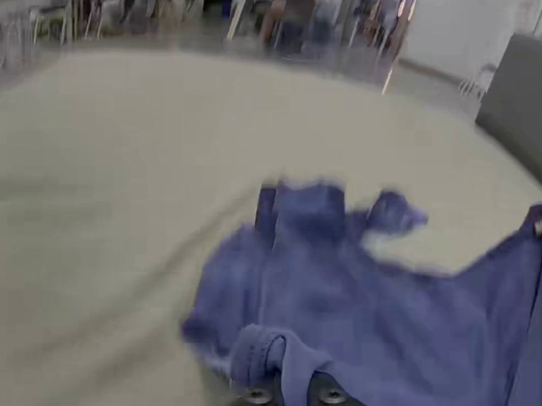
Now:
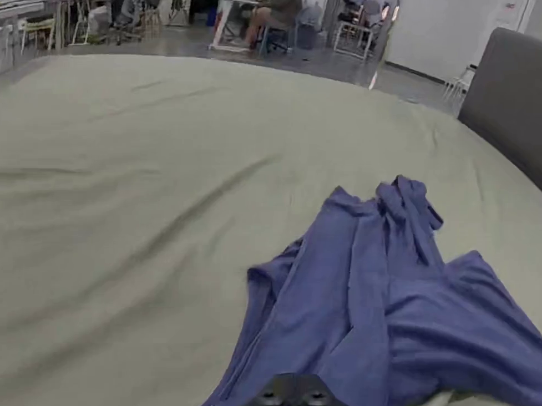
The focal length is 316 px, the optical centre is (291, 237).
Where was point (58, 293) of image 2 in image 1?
[65, 317]
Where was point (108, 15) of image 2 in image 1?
[121, 7]
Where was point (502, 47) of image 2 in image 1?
[518, 54]
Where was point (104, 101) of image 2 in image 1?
[113, 102]
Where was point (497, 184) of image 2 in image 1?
[512, 197]
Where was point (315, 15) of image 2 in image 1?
[331, 10]
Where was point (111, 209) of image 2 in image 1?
[118, 225]
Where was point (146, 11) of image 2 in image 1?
[160, 3]
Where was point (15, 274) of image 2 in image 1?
[22, 294]
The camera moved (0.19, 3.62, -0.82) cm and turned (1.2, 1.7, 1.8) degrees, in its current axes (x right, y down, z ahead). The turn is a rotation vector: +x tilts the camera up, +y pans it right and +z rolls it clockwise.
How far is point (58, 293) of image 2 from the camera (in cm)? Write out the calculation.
Same point in image 1: (65, 317)
Lens distortion: too large to triangulate
Depth ≈ 25.9 cm
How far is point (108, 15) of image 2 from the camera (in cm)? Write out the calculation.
Same point in image 1: (121, 7)
Lens distortion: too large to triangulate
Depth ≈ 305.4 cm
